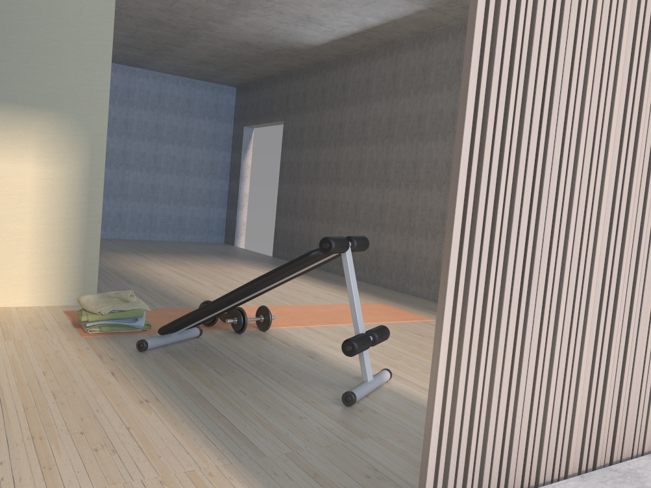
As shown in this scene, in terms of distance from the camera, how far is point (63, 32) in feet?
12.8

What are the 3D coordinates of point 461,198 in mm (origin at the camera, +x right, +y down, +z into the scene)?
(282, -95, 1192)

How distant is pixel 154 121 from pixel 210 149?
106 cm

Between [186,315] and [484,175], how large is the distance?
2.22m

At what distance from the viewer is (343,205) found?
724 centimetres

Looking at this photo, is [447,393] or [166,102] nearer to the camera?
[447,393]

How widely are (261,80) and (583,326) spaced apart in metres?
8.52

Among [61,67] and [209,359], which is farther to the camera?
[61,67]

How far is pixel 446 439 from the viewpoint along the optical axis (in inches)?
49.1

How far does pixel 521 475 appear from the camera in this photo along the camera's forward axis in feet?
4.60

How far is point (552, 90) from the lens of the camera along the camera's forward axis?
133cm

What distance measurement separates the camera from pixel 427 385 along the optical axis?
119 inches

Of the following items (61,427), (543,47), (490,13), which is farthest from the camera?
(61,427)

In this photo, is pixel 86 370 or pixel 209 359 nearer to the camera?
pixel 86 370

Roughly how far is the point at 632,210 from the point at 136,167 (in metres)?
8.86

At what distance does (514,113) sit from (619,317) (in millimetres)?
688

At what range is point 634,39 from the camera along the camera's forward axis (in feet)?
4.83

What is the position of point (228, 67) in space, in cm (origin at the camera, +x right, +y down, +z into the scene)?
(-144, -263, 856)

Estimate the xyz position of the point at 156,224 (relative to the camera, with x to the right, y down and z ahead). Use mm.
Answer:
(-2847, -322, 9671)

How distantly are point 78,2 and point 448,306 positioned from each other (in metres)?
3.81

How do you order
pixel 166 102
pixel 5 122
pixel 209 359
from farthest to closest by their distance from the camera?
pixel 166 102 → pixel 5 122 → pixel 209 359

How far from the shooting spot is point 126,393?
2506 mm

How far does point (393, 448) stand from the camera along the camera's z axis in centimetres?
219
